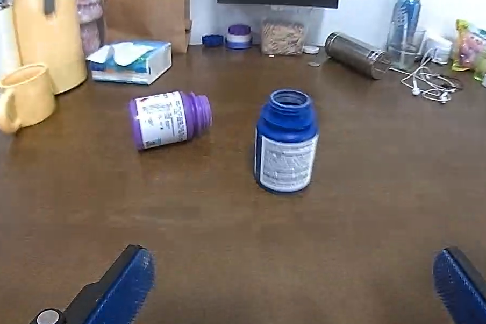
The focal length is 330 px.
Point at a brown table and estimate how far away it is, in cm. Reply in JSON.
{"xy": [295, 251], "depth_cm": 28.8}
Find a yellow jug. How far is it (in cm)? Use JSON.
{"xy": [48, 14], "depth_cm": 40.3}
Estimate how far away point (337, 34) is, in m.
0.706
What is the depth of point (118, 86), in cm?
52.6
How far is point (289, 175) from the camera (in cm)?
33.4
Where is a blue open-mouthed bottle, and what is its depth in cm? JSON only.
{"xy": [287, 145], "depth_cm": 31.3}
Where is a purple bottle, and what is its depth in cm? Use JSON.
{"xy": [169, 120], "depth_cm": 36.6}
